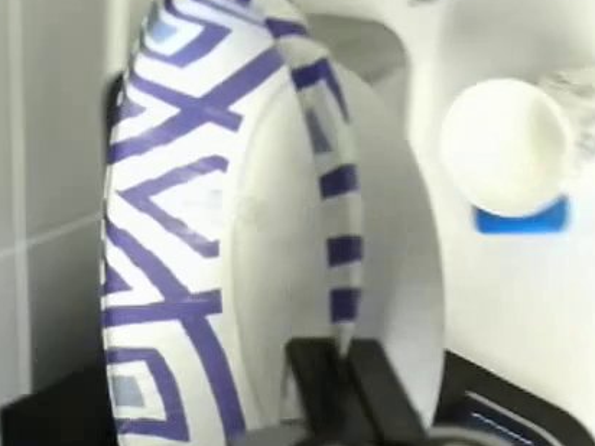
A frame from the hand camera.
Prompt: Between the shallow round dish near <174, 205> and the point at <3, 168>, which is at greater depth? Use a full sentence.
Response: Out of the shallow round dish near <174, 205> and the point at <3, 168>, the one further from the camera is the point at <3, 168>.

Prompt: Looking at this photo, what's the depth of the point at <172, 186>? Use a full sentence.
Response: From the lens, the point at <172, 186> is about 21.1 cm away.

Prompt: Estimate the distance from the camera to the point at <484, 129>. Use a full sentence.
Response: The picture puts the point at <484, 129> at a depth of 75.3 cm.

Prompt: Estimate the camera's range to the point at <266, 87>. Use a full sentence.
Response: The distance from the camera to the point at <266, 87> is 19.3 cm.

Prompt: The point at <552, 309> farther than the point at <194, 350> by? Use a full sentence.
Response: The point at <552, 309> sits deeper in the scene than the point at <194, 350>, by 61.6 cm.

